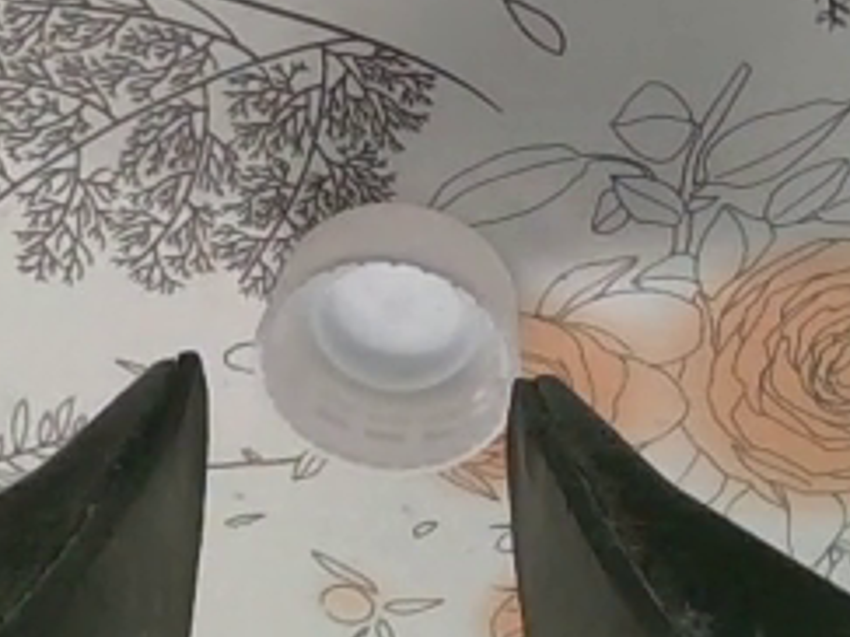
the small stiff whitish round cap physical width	3.0 centimetres
